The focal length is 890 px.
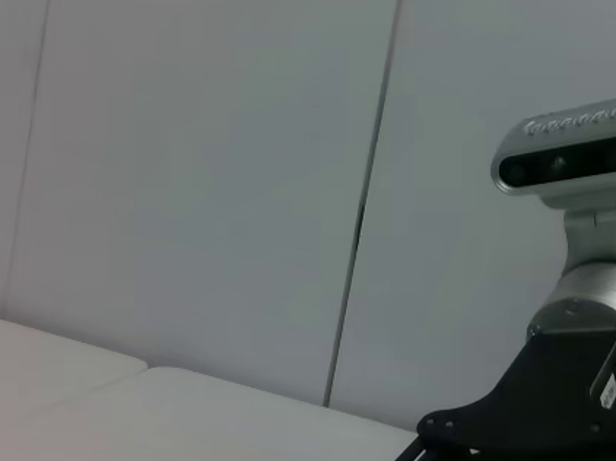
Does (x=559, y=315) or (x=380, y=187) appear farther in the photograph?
(x=380, y=187)

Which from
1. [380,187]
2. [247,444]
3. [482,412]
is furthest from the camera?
[380,187]

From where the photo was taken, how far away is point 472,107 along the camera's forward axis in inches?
33.49

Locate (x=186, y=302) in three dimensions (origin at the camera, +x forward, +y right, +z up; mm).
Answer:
(951, -130, -77)

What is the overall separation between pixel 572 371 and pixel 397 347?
0.481m

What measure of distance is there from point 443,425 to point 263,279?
0.530 m

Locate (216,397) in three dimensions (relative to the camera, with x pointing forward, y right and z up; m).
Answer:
(0.867, -0.089, -0.162)

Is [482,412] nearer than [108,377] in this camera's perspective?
Yes

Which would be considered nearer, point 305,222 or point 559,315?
point 559,315

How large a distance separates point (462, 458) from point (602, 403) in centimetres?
6.6

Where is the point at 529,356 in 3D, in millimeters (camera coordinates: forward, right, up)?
(429, 106, -61)

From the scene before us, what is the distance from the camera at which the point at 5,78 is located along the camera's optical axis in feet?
3.301

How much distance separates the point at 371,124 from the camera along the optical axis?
0.881 meters

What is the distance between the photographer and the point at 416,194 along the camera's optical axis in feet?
2.859

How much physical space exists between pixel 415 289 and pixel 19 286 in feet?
1.484

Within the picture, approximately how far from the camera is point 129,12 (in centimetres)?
95.5

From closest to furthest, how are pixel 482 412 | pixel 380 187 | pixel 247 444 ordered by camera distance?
1. pixel 482 412
2. pixel 247 444
3. pixel 380 187

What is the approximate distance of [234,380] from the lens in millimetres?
935

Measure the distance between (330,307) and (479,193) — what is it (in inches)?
7.41

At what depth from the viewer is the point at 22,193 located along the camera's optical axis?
39.62 inches

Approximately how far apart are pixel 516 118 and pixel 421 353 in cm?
24.6

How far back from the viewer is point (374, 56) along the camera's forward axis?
876mm

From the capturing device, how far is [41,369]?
853mm
